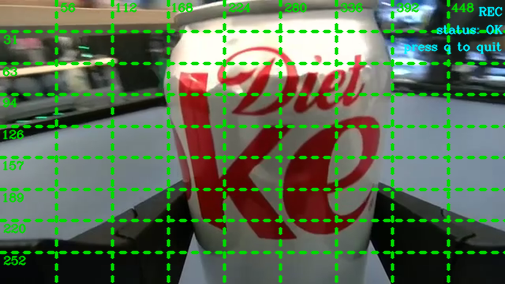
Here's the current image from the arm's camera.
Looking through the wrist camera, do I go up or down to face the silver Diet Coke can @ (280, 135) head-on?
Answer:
up
